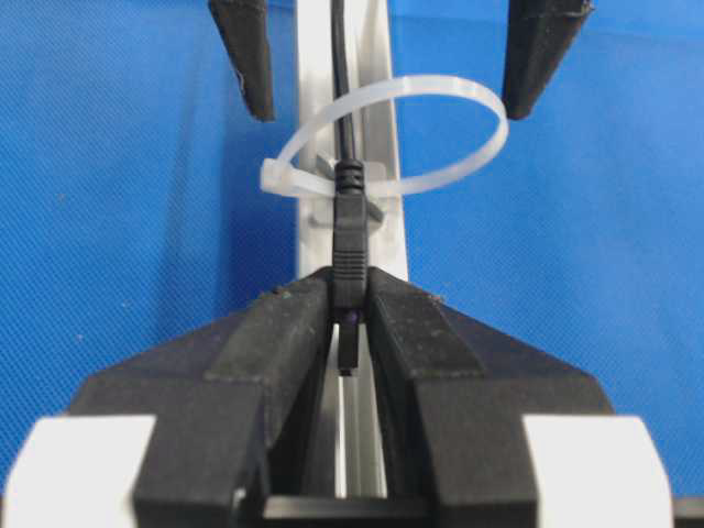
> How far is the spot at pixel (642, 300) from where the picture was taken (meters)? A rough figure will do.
about 0.22 metres
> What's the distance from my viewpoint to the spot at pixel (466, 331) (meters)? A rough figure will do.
about 0.10 metres
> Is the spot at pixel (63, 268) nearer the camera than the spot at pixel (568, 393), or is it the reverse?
the spot at pixel (568, 393)
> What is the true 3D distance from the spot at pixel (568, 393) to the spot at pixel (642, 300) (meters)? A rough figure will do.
about 0.16 metres
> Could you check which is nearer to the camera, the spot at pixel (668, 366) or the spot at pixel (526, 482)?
the spot at pixel (526, 482)
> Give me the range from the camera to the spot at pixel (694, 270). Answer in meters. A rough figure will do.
about 0.22 metres
